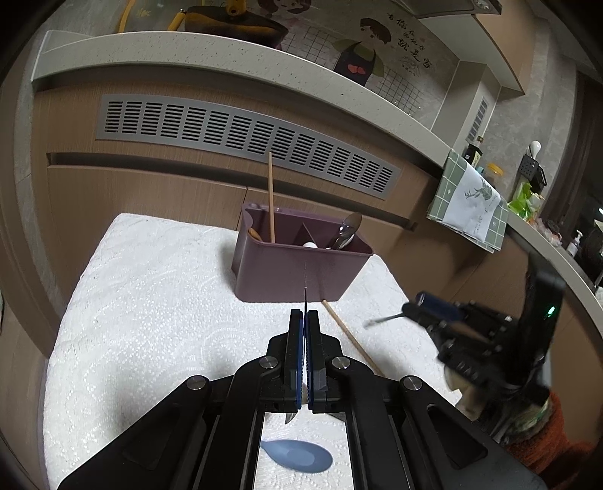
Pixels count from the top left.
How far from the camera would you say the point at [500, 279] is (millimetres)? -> 614 mm.
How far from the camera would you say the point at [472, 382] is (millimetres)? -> 123 mm.
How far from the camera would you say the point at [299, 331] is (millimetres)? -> 99 mm.
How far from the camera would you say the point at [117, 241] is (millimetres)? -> 282 mm.
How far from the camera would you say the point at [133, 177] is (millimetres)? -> 307 mm.
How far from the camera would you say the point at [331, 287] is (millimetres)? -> 346 mm.
